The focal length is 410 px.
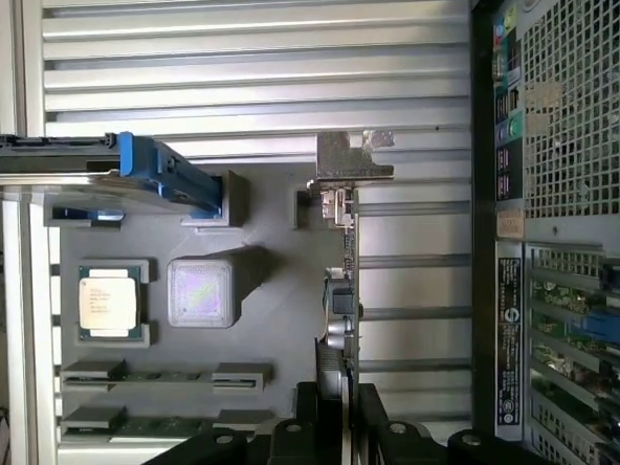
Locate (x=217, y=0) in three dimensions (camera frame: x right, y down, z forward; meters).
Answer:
(-0.070, -0.174, 0.308)

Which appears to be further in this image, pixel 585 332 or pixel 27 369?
pixel 27 369

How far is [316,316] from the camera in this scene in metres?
0.299

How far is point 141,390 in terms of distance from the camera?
27.6cm

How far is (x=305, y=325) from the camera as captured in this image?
299mm

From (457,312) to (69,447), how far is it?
0.314 metres

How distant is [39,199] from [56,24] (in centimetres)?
18.0

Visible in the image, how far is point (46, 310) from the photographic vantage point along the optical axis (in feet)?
1.013

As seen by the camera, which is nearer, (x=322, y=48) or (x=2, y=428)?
(x=322, y=48)

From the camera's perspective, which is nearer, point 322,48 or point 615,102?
point 615,102

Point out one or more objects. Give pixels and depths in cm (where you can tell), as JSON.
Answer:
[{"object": "silver bracket", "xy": [352, 155]}, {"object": "gpu", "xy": [338, 285]}, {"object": "tray", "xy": [274, 296], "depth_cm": 29.9}]

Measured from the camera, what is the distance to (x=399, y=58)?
30.3cm

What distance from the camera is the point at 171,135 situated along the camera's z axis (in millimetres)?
309

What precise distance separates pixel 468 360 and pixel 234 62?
0.920ft

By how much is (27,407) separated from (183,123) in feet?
0.821

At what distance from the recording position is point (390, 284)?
304 millimetres

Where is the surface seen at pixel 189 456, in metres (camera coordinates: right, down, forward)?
(-0.025, 0.046, 0.083)

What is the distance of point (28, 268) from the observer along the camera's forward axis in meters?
0.311
